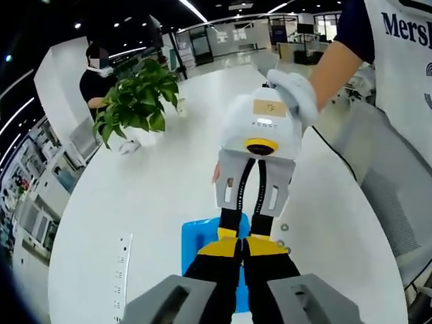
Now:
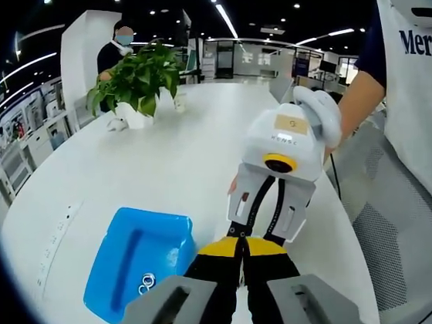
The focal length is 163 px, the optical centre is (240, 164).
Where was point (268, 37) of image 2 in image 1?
[237, 13]
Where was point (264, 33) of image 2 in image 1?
[233, 10]
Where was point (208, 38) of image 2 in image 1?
[179, 30]
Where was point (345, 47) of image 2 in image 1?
[318, 5]
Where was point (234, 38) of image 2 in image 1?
[204, 22]
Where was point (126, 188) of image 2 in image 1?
[170, 205]
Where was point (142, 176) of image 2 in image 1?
[180, 189]
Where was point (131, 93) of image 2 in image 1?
[138, 117]
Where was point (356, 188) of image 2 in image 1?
[358, 155]
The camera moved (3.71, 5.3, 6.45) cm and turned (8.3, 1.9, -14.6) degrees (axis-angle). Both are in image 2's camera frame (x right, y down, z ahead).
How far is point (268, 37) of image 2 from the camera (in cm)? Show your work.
Match in image 1: (237, 13)
Lens distortion: too large to triangulate
Depth ≈ 490.4 cm
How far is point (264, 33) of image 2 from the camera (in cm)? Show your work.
Match in image 1: (233, 10)
Lens distortion: too large to triangulate
Depth ≈ 464.2 cm
